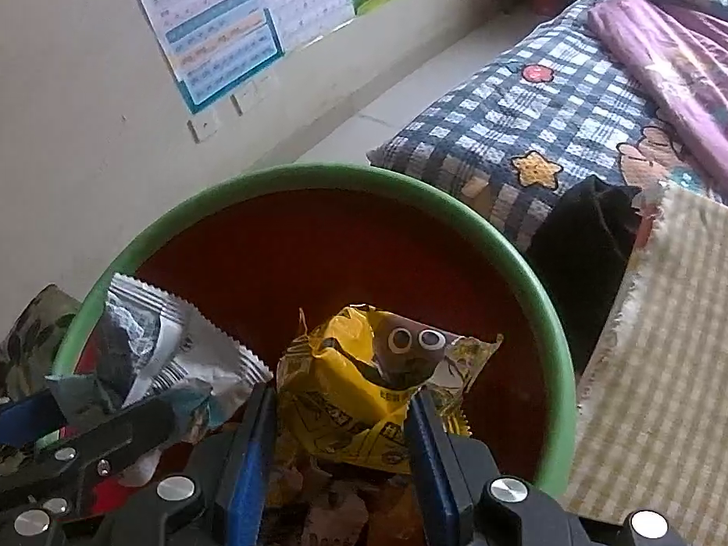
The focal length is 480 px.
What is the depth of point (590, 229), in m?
0.578
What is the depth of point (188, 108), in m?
1.331
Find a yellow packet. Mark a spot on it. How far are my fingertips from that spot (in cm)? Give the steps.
Where the fingertips would meet: pixel (339, 415), depth ≈ 12.9 cm
Yellow packet: pixel (350, 374), depth ≈ 12.7 cm
Ahead = object depth − fingertip depth = 12.7 − 12.9 = -0.2 cm
Right of the fingertips ≈ 0.3 cm
Down from the fingertips ≈ -1.2 cm
Straight-line distance = √(ahead² + right² + down²) = √((-0.2)² + 0.3² + (-1.2)²) = 1.3 cm
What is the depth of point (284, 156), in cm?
171.0
